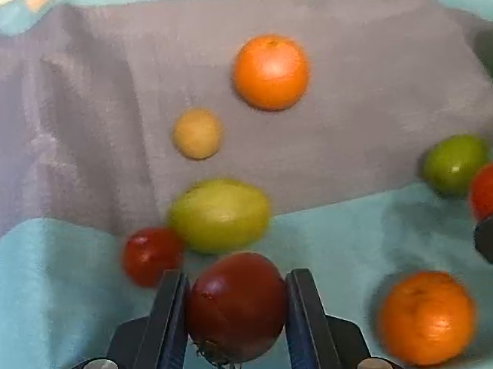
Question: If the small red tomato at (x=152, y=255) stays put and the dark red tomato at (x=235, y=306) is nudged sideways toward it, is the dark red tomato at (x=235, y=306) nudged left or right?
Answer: left

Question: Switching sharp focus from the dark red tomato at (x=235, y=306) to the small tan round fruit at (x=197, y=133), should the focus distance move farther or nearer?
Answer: farther

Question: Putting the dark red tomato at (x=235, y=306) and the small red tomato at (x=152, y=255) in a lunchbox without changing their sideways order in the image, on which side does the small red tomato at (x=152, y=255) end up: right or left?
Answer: left

